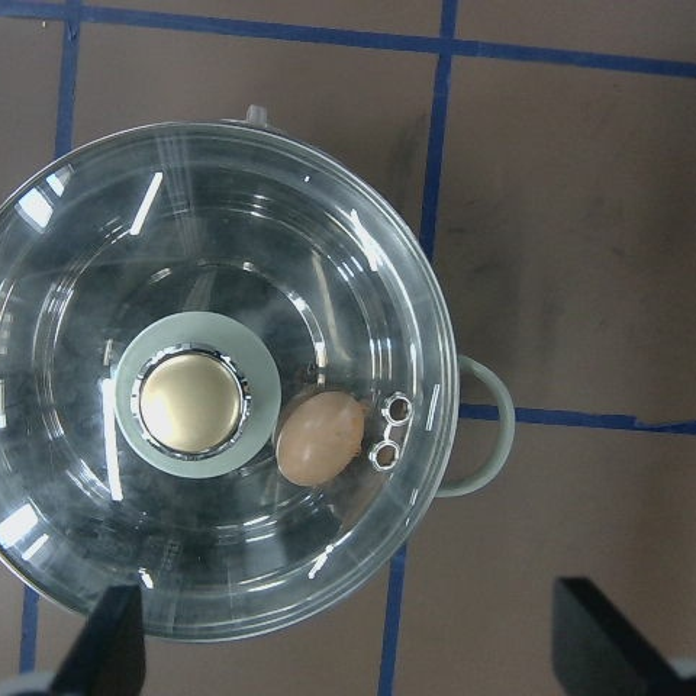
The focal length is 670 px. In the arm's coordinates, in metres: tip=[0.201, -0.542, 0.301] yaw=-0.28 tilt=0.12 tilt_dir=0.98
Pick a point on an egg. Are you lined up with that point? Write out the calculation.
Egg: at (319, 441)
Going straight down, the gripper lands at: (302, 463)
Offset right in the picture ≈ 0.009 m
Offset up in the picture ≈ 0.012 m
Picture right, in the arm's axes = (cos(yaw), sin(yaw)) = (cos(-0.28), sin(-0.28)) = (0.961, -0.276)
Picture up, in the arm's axes = (-sin(yaw), cos(yaw)) = (0.276, 0.961)
Move = offset right × picture right + offset up × picture up = 0.009 × (0.961, -0.276) + 0.012 × (0.276, 0.961) = (0.012, 0.009) m
Goal = tip + move = (0.201, -0.542) + (0.012, 0.009) = (0.213, -0.533) m
Distance to move = √(0.012² + 0.009²) = 0.015 m
Lined up (within 0.02 m)? 0.015 < 0.02, so yes
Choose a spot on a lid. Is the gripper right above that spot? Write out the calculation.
Lid: at (196, 387)
Going straight down, the gripper lands at: (302, 463)
Offset right in the picture ≈ -0.044 m
Offset up in the picture ≈ 0.047 m
Picture right, in the arm's axes = (cos(yaw), sin(yaw)) = (cos(-0.28), sin(-0.28)) = (0.961, -0.276)
Picture up, in the arm's axes = (-sin(yaw), cos(yaw)) = (0.276, 0.961)
Move = offset right × picture right + offset up × picture up = -0.044 × (0.961, -0.276) + 0.047 × (0.276, 0.961) = (-0.029, 0.057) m
Goal = tip + move = (0.201, -0.542) + (-0.029, 0.057) = (0.172, -0.485) m
Distance to move = √((-0.029)² + 0.057²) = 0.064 m
Lined up (within 0.02 m)? 0.064 ≥ 0.02, so no
